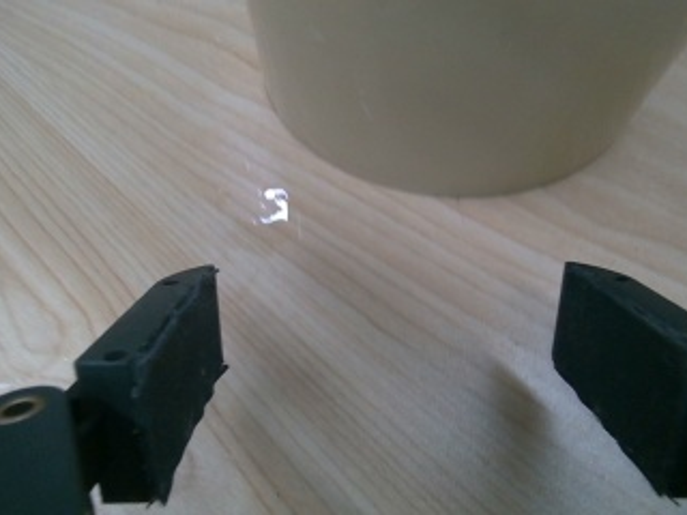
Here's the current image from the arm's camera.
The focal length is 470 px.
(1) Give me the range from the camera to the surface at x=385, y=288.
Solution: Looks like 12.6 cm.
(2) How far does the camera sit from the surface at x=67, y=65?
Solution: I'd estimate 18.1 cm.
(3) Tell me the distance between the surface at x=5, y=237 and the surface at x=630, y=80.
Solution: Just about 17.7 cm.
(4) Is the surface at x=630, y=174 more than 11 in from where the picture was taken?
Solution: No
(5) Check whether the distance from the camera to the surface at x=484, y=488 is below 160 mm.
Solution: Yes
